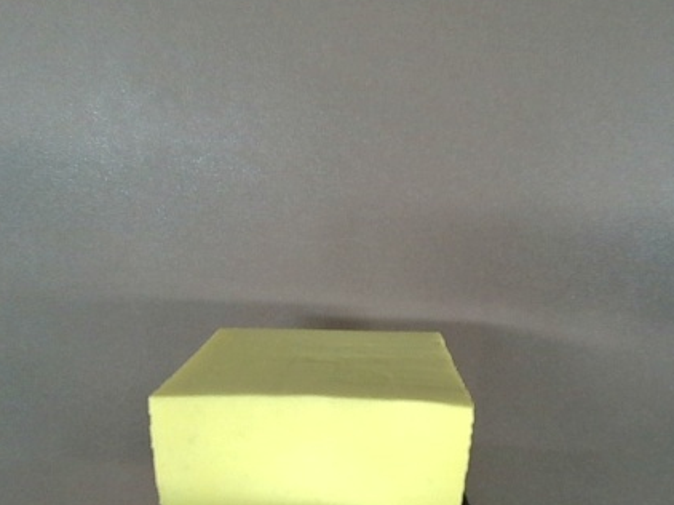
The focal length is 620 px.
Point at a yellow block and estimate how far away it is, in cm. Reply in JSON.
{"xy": [312, 449], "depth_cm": 11.9}
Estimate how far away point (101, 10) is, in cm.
21.4
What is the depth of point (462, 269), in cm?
21.9
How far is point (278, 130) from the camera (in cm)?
21.6
